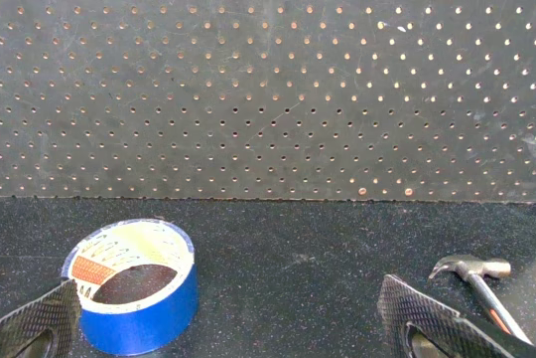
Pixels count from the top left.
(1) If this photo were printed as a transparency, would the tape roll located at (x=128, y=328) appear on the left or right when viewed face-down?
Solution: right
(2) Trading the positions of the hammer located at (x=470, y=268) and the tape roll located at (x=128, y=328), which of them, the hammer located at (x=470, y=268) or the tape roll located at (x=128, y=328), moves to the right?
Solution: the tape roll
